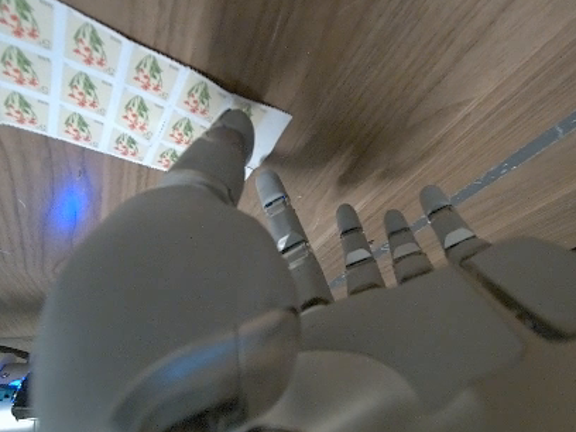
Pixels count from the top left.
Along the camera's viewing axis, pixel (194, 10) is 12.7 centimeters out.
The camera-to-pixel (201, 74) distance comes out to 15.0 centimeters.
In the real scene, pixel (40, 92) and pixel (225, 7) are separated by 9.4 centimeters, point to point.
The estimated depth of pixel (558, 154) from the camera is 21.5 centimeters.
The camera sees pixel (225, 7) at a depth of 12.6 centimeters.
